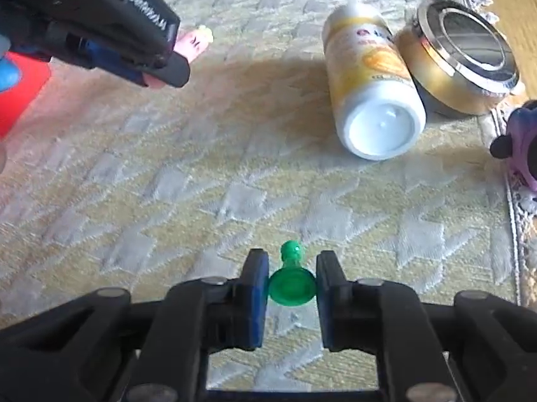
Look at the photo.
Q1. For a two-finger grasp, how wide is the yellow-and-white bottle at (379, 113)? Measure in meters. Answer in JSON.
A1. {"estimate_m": 0.042}

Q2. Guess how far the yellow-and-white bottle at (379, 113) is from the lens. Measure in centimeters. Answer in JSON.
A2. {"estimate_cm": 22.3}

